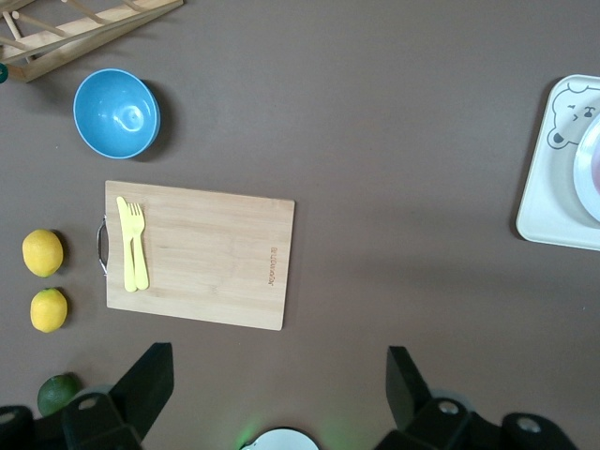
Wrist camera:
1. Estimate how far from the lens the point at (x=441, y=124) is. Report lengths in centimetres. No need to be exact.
That's 59 centimetres.
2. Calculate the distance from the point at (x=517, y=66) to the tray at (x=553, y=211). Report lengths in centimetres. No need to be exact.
~24 centimetres
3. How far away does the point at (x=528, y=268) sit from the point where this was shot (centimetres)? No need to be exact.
Around 63 centimetres.
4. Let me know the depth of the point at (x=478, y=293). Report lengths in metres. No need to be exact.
Depth: 0.64 metres.
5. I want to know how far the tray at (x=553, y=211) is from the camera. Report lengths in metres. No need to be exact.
I'd estimate 0.60 metres.
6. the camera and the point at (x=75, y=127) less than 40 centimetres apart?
no
